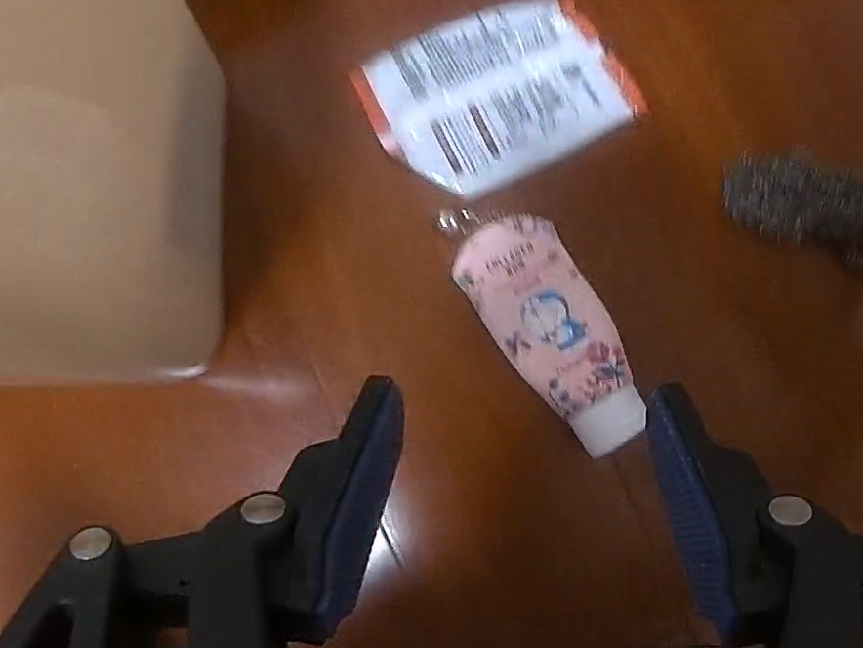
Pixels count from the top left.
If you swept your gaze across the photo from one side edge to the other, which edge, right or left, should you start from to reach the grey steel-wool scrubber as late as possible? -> Left.
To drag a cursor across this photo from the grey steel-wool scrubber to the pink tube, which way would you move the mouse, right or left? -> Left.
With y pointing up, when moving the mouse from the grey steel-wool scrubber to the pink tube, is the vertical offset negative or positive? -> Negative.
